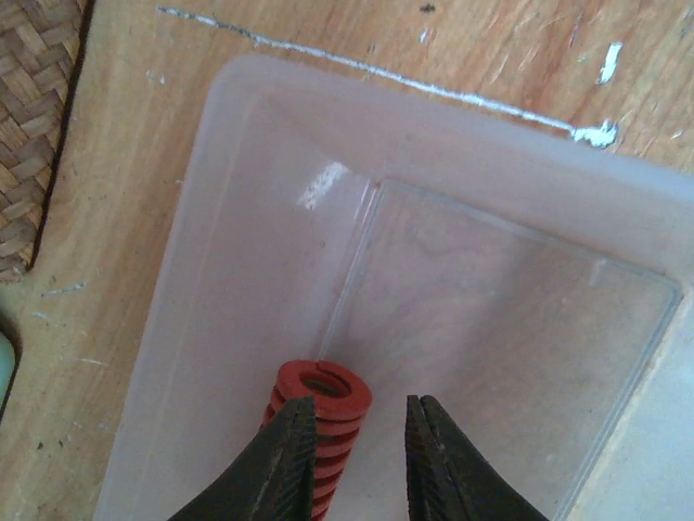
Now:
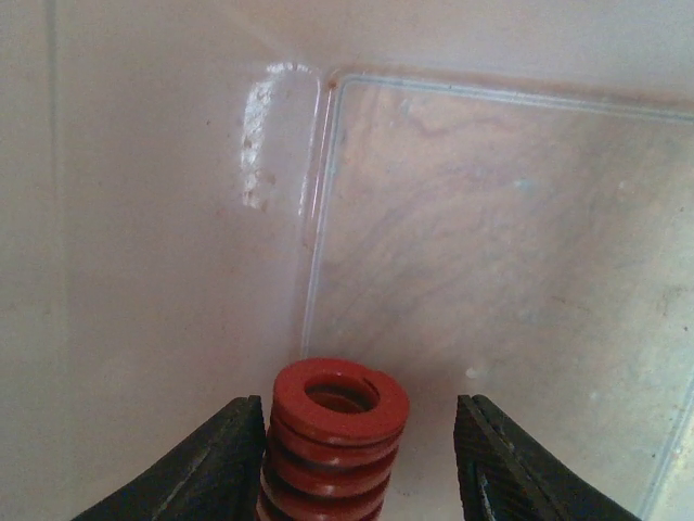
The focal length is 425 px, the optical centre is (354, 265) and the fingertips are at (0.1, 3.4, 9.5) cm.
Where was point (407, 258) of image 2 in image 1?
[403, 330]
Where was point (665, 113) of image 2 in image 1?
[594, 255]
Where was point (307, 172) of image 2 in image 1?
[347, 241]
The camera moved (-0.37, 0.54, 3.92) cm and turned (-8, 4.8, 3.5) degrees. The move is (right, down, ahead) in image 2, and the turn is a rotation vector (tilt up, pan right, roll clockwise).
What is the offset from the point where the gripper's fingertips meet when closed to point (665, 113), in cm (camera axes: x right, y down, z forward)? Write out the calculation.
Same point in image 1: (594, 255)
Lens distortion: small
With the camera's turn undone = (594, 255) rotated by (8, -4.8, -3.5) degrees = (549, 183)
Disparity in x = 549 - 665 = -116 px
Pixels from centre = 549 - 354 = 195 px
Depth = (focal length · move right - pixels from centre · move ahead) / disparity = (425 · (-0.37) - 195 · 3.92) / (-116) = (-157.25 - 764.4) / (-116) = -921.65 / (-116) = 7.9 cm
Right of the camera = (x - centre x) · depth / focal length = (665 - 354) · 7.9 / 425 = 5.8 cm
Down from the camera = (y - centre y) · depth / focal length = (113 - 265) · 7.9 / 425 = -2.8 cm
Offset = (right, down, depth) - fingertips = (5.8, -2.8, 7.9) - (0.1, 3.4, 9.5) = (5.7, -6.2, -1.6) cm
Between the fingers? no
